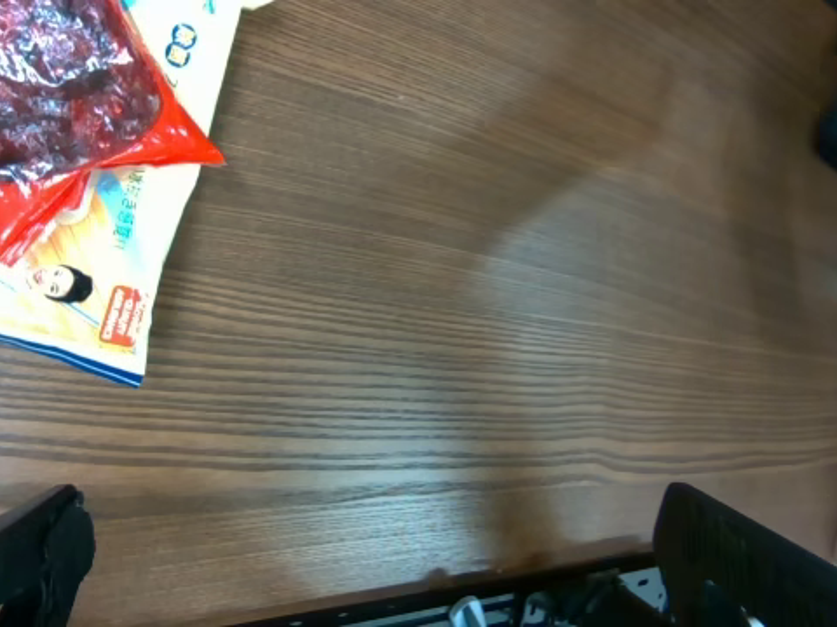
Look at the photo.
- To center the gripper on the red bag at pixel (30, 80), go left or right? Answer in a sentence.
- Aligning the TCP with the red bag at pixel (30, 80) requires a shift to the left.
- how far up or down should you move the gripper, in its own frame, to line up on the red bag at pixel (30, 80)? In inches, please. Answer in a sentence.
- In the gripper frame, the vertical correction needed to align with the red bag at pixel (30, 80) is 2.3 inches up.
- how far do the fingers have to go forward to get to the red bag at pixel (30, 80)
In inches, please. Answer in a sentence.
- The forward distance from the fingertips along the approach axis to the red bag at pixel (30, 80) is 6.6 inches.
